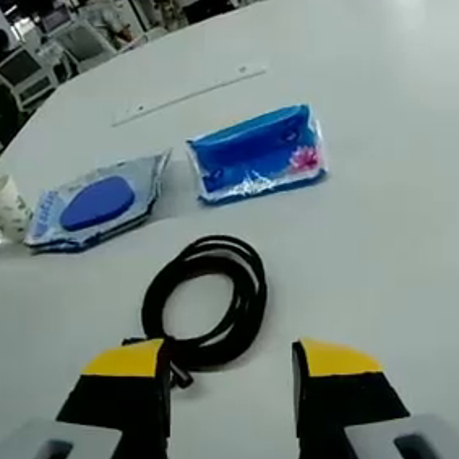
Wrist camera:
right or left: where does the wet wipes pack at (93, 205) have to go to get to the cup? left
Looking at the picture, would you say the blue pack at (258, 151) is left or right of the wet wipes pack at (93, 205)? right
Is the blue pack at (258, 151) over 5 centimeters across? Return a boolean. true
